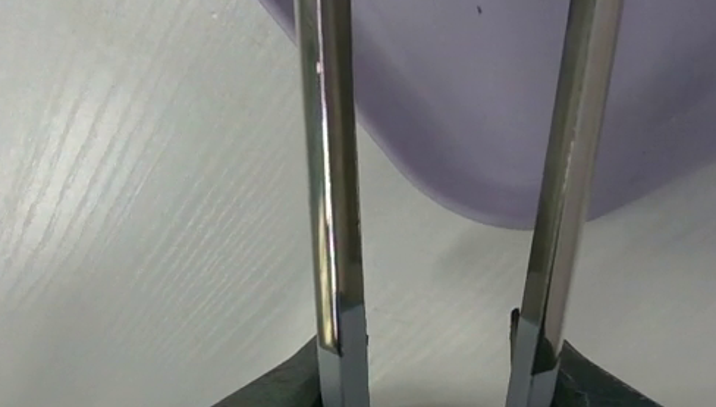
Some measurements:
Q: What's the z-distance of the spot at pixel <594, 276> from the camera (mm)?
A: 160 millimeters
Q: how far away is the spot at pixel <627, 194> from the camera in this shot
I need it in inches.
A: 5.3 inches
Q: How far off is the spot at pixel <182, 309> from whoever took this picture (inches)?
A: 8.5 inches
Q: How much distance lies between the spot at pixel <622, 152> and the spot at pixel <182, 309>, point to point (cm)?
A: 14.8 centimeters
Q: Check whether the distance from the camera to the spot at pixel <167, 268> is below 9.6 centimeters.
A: nope
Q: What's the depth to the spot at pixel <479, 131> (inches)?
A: 5.8 inches
